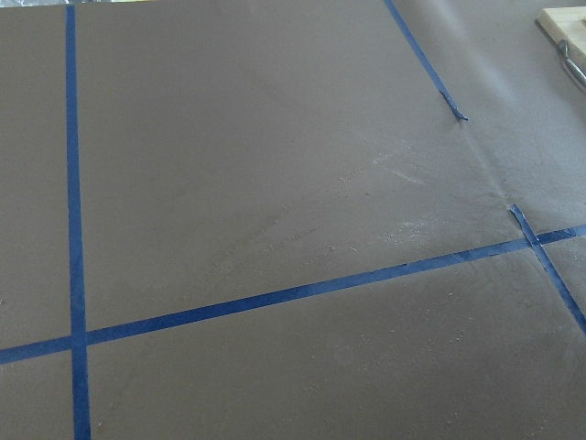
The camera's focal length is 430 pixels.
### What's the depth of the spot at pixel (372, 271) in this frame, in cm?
About 36.8 centimetres from the camera.

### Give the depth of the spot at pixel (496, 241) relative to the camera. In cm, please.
Approximately 40.0 centimetres.

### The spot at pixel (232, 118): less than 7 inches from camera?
No.

